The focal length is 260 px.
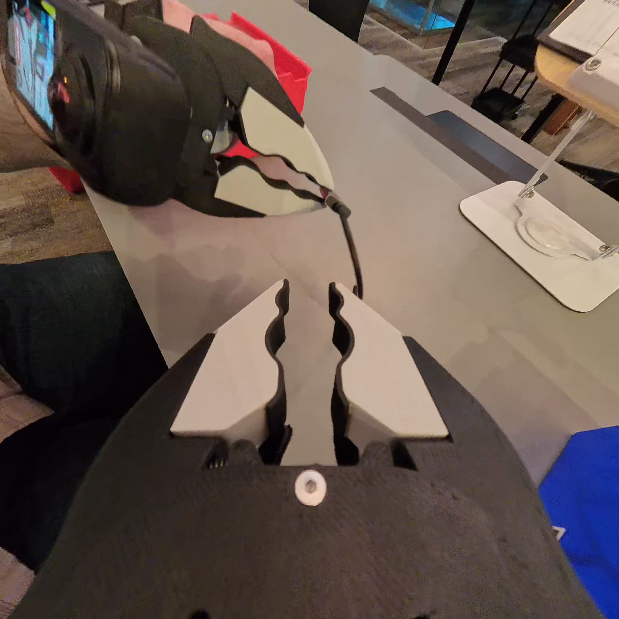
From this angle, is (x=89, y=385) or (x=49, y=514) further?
(x=89, y=385)

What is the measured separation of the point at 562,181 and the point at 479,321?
401mm

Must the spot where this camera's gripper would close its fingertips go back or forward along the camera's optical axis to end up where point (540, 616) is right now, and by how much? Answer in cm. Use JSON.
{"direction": "back", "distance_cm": 11.6}

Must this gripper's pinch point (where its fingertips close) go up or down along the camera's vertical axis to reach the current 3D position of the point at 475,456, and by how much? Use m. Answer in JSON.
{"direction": "down", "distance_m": 0.048}

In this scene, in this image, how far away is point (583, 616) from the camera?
0.128 ft

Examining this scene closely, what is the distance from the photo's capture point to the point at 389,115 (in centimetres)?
52.7

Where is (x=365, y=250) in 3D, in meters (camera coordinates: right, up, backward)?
(0.075, 0.079, -0.348)

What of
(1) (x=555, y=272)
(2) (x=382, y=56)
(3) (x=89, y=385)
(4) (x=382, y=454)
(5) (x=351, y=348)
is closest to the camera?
(4) (x=382, y=454)

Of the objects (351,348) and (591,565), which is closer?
(351,348)

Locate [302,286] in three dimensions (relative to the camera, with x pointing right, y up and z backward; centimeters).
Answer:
(-0.9, 2.7, -31.0)

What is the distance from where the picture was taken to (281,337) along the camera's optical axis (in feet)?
0.357

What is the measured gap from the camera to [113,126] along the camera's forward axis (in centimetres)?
7.3

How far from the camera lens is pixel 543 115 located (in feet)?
4.822

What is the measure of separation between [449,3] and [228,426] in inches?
190.99

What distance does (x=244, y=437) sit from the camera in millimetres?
65

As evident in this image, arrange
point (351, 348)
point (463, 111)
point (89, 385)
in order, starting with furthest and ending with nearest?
point (463, 111) → point (89, 385) → point (351, 348)

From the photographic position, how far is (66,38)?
7.5 centimetres

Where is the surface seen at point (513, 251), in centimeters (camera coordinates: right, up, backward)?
(29.2, 8.2, -37.2)

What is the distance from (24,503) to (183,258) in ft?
0.832

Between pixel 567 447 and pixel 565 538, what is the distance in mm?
106

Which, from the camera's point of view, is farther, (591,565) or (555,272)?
(555,272)

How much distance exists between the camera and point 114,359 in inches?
12.25

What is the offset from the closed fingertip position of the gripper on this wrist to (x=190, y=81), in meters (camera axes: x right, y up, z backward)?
(-0.061, 0.101, 0.021)

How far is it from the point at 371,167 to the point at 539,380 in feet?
1.251

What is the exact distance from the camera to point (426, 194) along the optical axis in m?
0.418

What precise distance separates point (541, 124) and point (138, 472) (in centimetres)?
226.7

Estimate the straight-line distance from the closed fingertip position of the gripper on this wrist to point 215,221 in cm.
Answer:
25.0
